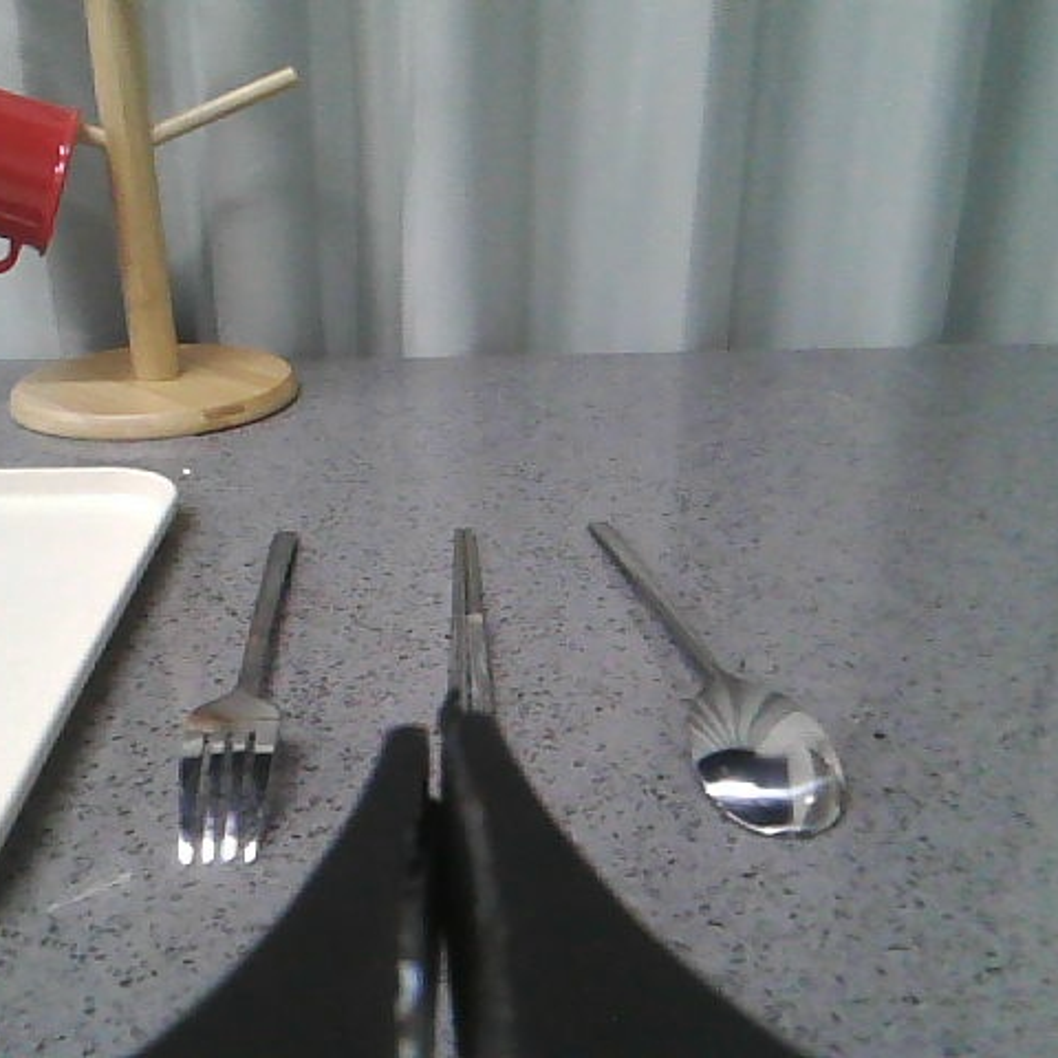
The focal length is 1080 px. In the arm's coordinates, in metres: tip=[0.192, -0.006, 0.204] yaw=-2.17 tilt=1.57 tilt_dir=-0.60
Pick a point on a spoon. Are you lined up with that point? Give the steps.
Spoon: at (765, 761)
Where the gripper would land if lowered vertically: below the image
Error right in the image ≈ 0.075 m
Error up in the image ≈ 0.131 m
Image right, in the arm's axes = (cos(yaw), sin(yaw)) = (cos(-2.17), sin(-2.17)) = (-0.564, -0.826)
Image up, in the arm's axes = (-sin(yaw), cos(yaw)) = (0.826, -0.564)
Move = error right × image right + error up × image up = 0.075 × (-0.564, -0.826) + 0.131 × (0.826, -0.564) = (0.066, -0.136) m
Target = tip + move = (0.192, -0.006) + (0.066, -0.136) = (0.258, -0.142) m
Distance to move = √(0.066² + (-0.136)²) = 0.151 m
Lined up (within 0.02 m)? 0.151 ≥ 0.02, so no
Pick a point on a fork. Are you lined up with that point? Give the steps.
Fork: at (232, 732)
Where the gripper would land if lowered vertically: below the image
Error right in the image ≈ -0.056 m
Error up in the image ≈ 0.135 m
Image right, in the arm's axes = (cos(yaw), sin(yaw)) = (cos(-2.17), sin(-2.17)) = (-0.564, -0.826)
Image up, in the arm's axes = (-sin(yaw), cos(yaw)) = (0.826, -0.564)
Move = error right × image right + error up × image up = -0.056 × (-0.564, -0.826) + 0.135 × (0.826, -0.564) = (0.143, -0.030) m
Target = tip + move = (0.192, -0.006) + (0.143, -0.030) = (0.335, -0.036) m
Distance to move = √(0.143² + (-0.030)²) = 0.146 m
Lined up (within 0.02 m)? 0.146 ≥ 0.02, so no
